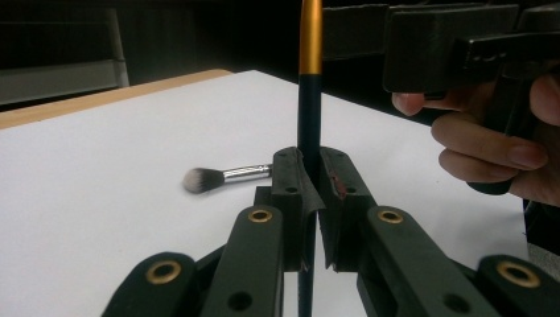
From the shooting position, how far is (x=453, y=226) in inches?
10.27

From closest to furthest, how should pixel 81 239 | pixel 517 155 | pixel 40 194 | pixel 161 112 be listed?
pixel 517 155, pixel 81 239, pixel 40 194, pixel 161 112

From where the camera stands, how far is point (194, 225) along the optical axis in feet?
0.74

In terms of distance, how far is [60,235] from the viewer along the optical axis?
0.20m

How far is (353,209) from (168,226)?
0.19 meters

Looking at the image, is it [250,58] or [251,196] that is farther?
[250,58]

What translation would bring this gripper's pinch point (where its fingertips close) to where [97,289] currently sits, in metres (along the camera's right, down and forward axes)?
(-0.122, 0.073, 0.060)

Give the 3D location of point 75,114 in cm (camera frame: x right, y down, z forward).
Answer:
(-25.6, -5.6, 35.8)

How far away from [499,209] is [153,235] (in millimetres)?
330

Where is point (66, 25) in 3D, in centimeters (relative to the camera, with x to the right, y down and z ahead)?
(-101.1, -63.1, 134.8)

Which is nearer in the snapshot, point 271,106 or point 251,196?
point 251,196

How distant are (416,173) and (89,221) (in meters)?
0.33

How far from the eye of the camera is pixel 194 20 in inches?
52.33

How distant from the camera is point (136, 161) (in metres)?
0.29

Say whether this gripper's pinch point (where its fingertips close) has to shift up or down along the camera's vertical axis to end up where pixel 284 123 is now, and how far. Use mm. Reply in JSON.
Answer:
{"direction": "up", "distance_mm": 56}

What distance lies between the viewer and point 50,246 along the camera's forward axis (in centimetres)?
19.3

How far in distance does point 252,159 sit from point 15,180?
0.21 m

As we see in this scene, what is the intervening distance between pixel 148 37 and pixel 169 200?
2007mm

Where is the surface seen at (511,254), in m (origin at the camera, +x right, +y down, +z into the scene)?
(0.198, 0.082, 0.241)

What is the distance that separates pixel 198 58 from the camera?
1422 mm

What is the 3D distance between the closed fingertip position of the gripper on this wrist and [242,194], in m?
0.16

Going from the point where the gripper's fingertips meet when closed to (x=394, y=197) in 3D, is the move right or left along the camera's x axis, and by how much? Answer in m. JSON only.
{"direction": "right", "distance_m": 0.106}

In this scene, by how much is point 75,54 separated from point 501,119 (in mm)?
1761

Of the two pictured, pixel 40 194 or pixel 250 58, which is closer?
pixel 40 194

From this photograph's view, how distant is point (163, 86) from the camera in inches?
20.81

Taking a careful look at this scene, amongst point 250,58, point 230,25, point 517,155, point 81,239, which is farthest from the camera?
point 250,58

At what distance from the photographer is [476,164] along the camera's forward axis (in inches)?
7.42
